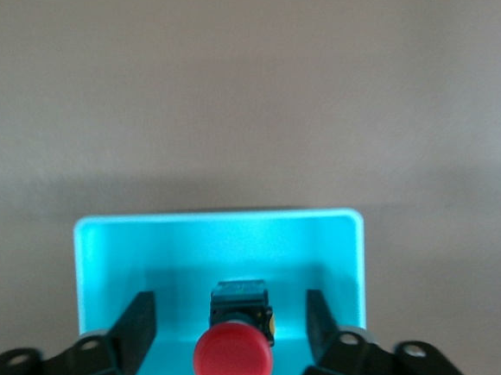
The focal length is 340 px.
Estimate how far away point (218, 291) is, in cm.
19.8
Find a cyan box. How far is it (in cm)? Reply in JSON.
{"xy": [219, 252], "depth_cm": 23.3}
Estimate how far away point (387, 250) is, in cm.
23.0
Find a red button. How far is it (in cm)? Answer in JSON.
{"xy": [233, 353], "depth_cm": 15.2}
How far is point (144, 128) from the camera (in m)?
0.231
